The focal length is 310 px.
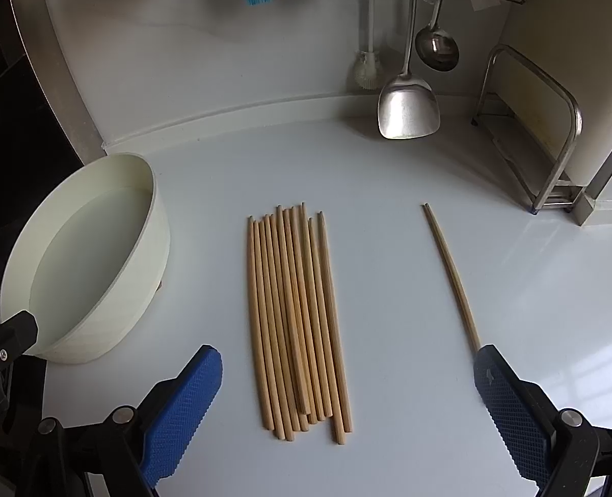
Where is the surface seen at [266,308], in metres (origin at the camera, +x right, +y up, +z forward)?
(-0.039, -0.058, 0.297)

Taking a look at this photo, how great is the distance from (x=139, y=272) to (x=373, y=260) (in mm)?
237

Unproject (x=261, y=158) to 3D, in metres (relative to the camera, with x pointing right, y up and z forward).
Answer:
(-0.066, 0.129, 0.437)

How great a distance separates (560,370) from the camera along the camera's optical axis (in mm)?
216

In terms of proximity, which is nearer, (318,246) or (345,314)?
(345,314)

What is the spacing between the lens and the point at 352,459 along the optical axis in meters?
0.21

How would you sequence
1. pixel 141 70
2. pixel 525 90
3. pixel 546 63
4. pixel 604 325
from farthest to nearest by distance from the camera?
pixel 141 70
pixel 525 90
pixel 546 63
pixel 604 325

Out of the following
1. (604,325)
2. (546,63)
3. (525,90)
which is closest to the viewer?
(604,325)

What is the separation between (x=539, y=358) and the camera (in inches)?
9.04

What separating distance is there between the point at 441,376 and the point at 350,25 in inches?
17.93

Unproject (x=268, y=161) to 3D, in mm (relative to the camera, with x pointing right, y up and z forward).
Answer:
(-54, 123, 431)

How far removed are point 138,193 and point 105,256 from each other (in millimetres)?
103

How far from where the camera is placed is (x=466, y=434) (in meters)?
0.21

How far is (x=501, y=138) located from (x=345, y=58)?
0.872 feet

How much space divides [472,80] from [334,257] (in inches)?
15.45

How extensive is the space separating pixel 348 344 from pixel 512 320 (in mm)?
169

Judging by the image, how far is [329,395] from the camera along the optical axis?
243mm

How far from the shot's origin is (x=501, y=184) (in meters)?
0.36

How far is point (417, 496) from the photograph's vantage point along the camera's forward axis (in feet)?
0.60

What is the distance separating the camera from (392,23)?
0.35 m

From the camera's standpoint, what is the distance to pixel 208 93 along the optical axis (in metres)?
0.44

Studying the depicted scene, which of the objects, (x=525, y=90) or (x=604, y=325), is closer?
(x=604, y=325)

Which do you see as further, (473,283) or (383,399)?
(473,283)
